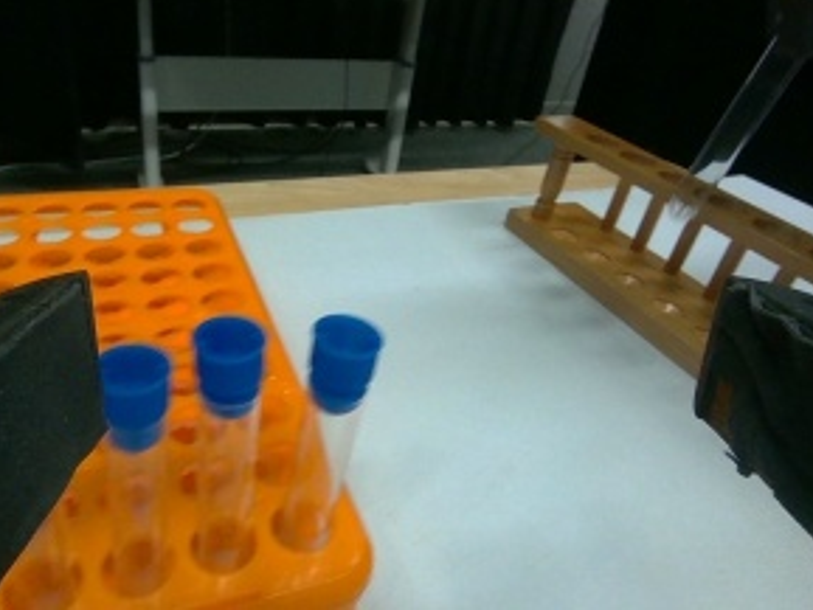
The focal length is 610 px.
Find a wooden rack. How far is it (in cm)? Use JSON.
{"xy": [639, 282], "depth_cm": 38.7}
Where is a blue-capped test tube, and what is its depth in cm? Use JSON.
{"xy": [347, 341], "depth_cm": 14.0}
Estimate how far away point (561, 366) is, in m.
0.33
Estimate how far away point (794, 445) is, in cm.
7.0
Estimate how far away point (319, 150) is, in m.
2.19
